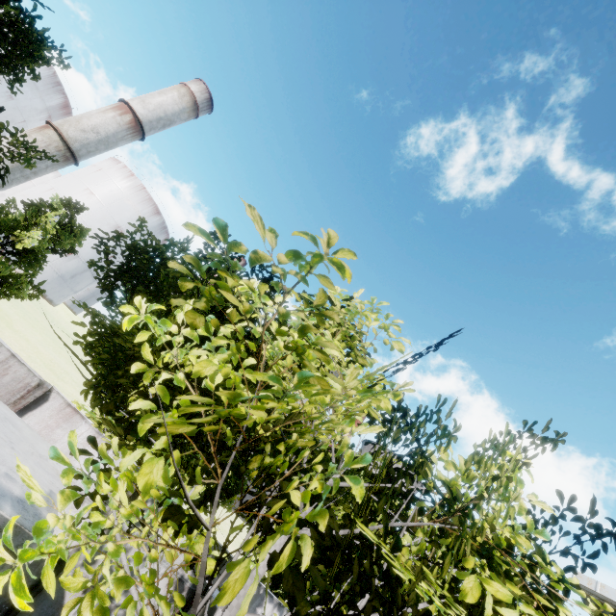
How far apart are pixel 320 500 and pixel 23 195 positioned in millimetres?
99349

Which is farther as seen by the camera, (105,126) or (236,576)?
(105,126)

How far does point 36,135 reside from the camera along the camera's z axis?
40.8 metres

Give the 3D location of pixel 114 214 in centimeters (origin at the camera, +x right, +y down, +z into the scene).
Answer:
(-4884, -2363, 7756)

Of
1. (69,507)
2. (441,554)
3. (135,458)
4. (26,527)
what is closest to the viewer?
(135,458)

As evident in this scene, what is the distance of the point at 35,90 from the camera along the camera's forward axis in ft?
241

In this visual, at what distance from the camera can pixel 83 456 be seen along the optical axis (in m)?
6.18

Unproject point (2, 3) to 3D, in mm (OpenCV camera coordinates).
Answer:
(-9007, -8979, 9078)

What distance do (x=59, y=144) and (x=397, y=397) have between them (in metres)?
57.8

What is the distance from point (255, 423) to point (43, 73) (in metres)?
109

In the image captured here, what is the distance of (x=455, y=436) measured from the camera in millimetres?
2936

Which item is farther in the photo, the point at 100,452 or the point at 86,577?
the point at 86,577

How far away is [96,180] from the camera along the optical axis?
3029 inches

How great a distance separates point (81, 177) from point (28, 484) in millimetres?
98752

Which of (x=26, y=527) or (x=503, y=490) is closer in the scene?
(x=503, y=490)

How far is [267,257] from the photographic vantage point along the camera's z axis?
1486 millimetres

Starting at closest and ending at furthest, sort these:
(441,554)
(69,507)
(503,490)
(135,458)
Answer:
(135,458) < (503,490) < (441,554) < (69,507)

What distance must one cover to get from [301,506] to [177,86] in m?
65.8

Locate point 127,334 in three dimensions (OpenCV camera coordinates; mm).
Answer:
(-4871, 714, 8312)

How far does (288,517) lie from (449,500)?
2.01 meters

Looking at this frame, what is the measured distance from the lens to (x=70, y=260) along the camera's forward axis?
7369 cm

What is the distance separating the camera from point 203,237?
158cm

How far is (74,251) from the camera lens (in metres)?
14.1
